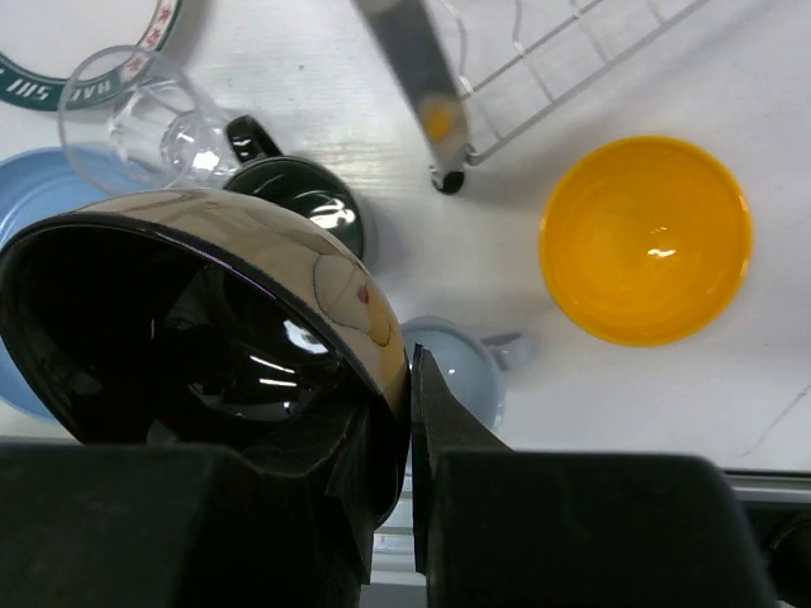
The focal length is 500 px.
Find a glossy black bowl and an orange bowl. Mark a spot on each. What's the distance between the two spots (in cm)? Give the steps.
Glossy black bowl: at (191, 329), depth ≈ 16.2 cm
Orange bowl: at (646, 240), depth ≈ 33.2 cm
Offset across the image ≈ 23.3 cm
Depth offset = 33.2 - 16.2 = 17.0 cm
Straight-line distance = √(offset across the image² + depth offset²) = √(23.3² + 17.0²) = 28.8 cm
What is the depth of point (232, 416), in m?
0.17
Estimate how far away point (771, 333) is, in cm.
34.7
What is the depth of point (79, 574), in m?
0.03
